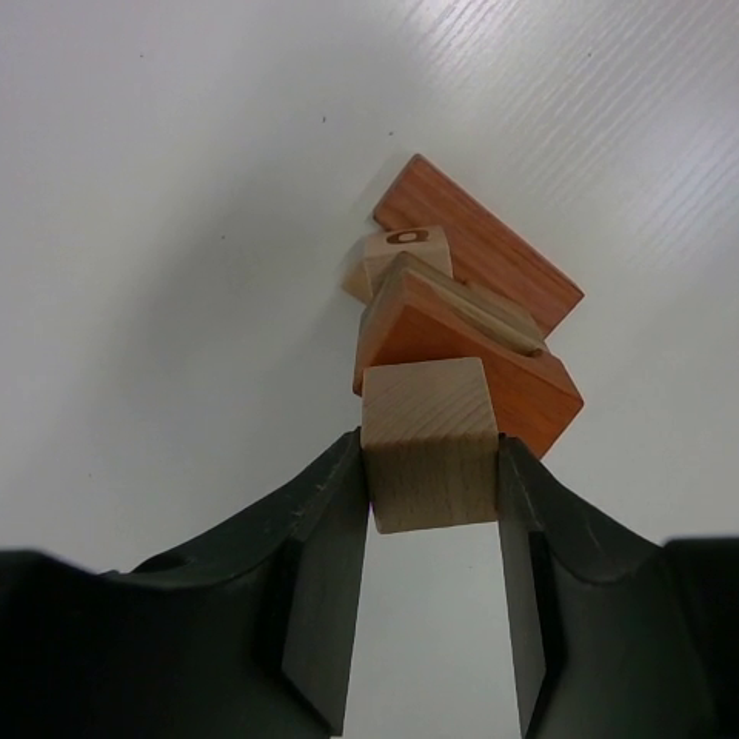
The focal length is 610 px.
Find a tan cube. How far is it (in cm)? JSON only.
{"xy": [428, 416], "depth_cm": 13.8}
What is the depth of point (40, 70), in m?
0.211
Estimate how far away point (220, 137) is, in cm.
22.6
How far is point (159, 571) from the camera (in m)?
0.065
